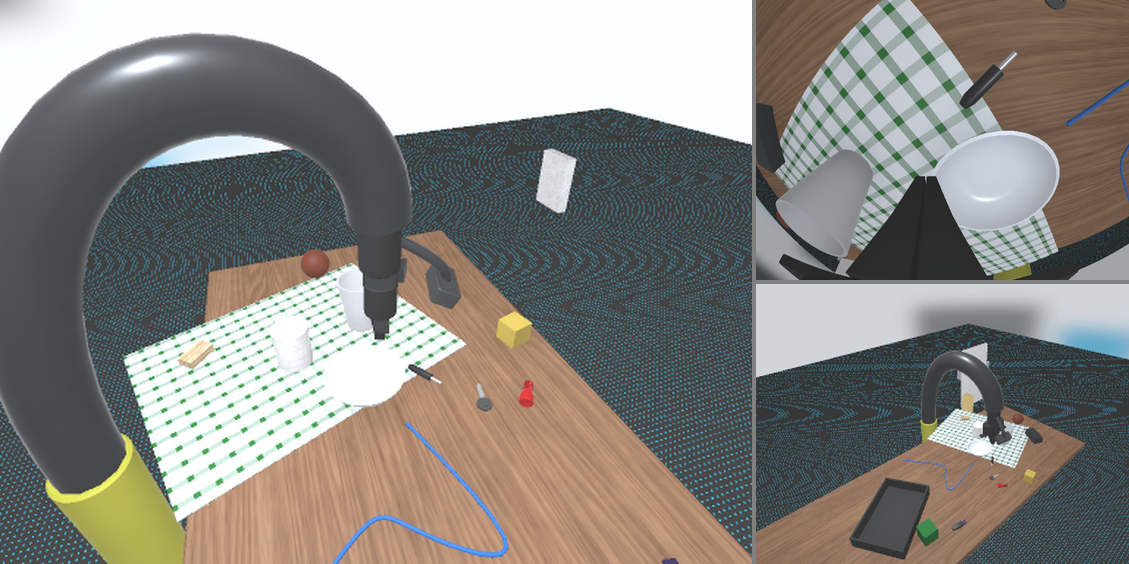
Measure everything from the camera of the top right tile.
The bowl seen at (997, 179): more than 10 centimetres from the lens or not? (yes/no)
Yes.
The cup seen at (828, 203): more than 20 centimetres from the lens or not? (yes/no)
No.
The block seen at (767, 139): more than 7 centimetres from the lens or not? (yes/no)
Yes.
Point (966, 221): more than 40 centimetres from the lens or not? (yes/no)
No.
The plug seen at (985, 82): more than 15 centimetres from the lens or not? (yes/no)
No.
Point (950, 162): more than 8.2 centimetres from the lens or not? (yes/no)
Yes.
